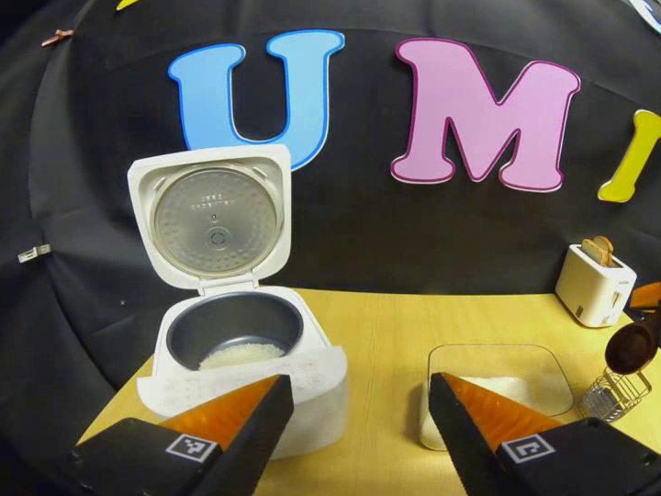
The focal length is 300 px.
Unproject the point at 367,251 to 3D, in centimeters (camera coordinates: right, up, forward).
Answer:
(8.0, -0.8, 63.4)

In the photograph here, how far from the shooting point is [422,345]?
543 mm

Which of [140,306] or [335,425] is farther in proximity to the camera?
[140,306]

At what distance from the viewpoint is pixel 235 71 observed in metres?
0.418

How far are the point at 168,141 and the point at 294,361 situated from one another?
0.537 metres

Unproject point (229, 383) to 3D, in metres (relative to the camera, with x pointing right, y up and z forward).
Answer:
(-0.100, -0.144, 0.241)

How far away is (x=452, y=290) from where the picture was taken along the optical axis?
67.1cm

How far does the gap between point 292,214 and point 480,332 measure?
0.497 m

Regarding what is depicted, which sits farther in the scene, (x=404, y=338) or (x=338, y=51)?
(x=404, y=338)

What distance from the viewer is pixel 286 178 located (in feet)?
1.393

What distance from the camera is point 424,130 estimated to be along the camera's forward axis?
449 mm

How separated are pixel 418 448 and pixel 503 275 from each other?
50.3 centimetres

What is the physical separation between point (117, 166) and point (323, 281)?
615 millimetres

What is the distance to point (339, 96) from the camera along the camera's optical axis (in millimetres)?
437

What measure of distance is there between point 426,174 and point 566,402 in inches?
20.65

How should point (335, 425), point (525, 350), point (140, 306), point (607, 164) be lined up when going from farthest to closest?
point (140, 306) → point (607, 164) → point (525, 350) → point (335, 425)

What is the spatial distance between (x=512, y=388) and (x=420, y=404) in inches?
6.22

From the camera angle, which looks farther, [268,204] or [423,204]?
[423,204]

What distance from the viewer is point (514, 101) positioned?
1.234 feet

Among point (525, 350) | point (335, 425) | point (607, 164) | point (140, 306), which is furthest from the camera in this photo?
point (140, 306)

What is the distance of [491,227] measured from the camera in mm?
551

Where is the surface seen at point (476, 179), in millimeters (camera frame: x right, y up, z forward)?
(269, 147, 487)

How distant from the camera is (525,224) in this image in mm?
532
